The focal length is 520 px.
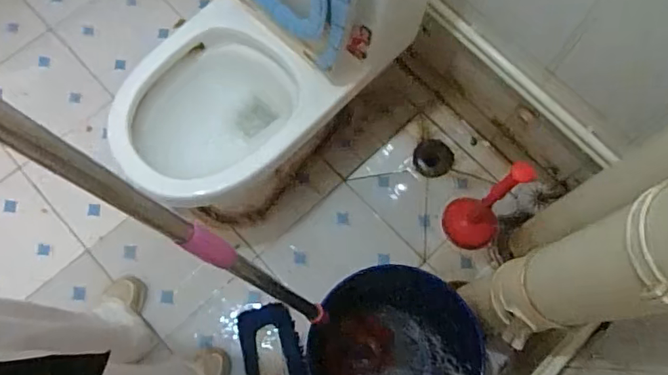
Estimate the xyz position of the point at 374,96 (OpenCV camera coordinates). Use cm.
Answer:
(11.6, -26.2, 150.6)

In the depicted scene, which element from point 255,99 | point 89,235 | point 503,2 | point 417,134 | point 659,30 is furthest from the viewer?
point 417,134

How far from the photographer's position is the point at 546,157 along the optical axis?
127.2 cm

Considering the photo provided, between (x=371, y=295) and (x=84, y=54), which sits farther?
(x=84, y=54)

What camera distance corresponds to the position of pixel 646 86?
92.3 cm

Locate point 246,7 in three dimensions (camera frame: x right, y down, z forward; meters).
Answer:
(-0.177, -0.365, 1.060)

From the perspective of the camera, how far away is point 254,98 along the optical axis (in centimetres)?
119.8

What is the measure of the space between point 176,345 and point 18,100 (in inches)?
32.27

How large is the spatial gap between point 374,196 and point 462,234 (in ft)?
0.84

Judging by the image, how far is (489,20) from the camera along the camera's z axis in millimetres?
1114

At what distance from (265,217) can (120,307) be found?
1.352ft

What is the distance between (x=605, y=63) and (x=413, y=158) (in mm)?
603

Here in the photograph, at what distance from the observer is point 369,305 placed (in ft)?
4.17

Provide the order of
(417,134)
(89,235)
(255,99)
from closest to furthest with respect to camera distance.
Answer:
(255,99)
(89,235)
(417,134)

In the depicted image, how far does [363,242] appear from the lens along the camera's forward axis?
136.5cm

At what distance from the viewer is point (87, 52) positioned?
1.52 m

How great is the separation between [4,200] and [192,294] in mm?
549

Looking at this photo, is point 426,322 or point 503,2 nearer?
point 503,2

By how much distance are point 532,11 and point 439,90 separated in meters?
0.49

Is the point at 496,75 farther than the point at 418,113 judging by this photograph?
No

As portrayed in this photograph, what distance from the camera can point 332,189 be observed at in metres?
1.42

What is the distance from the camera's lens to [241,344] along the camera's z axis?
1284 millimetres

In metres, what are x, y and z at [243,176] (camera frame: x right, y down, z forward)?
(-0.179, -0.023, 1.028)
